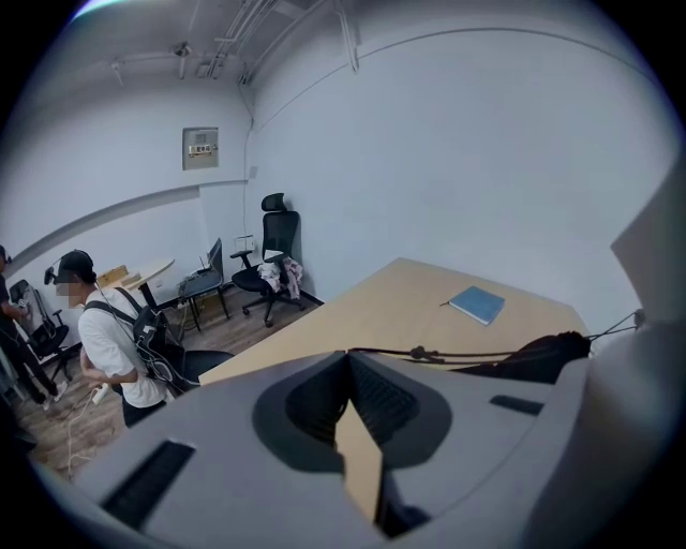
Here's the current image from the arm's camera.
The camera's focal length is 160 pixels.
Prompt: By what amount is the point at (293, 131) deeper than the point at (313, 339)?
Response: 794 mm.

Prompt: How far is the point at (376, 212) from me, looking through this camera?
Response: 932 mm.

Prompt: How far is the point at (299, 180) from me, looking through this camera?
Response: 1288 mm.

